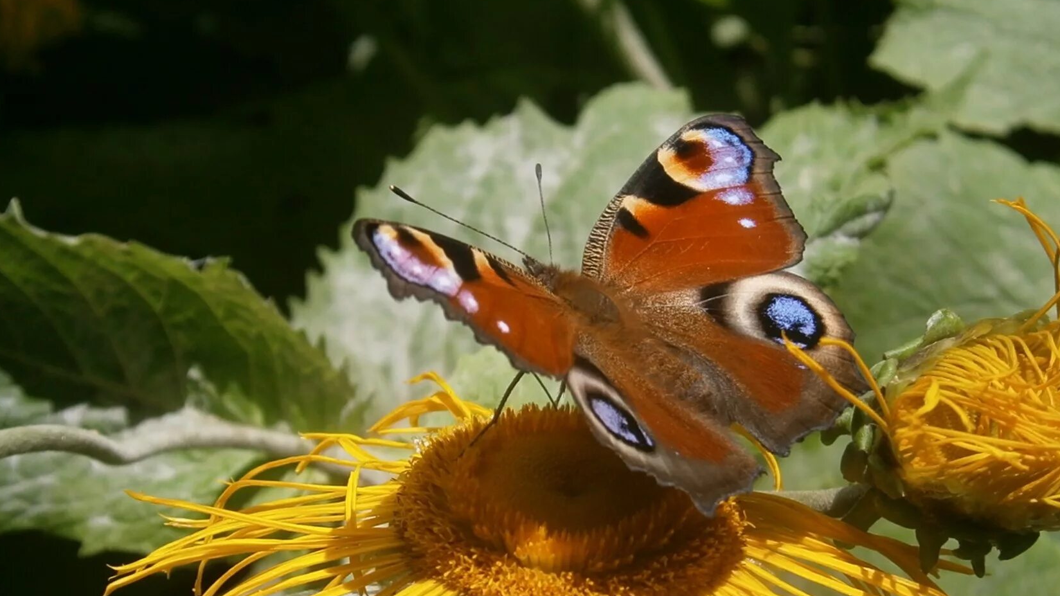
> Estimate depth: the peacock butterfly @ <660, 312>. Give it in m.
0.164
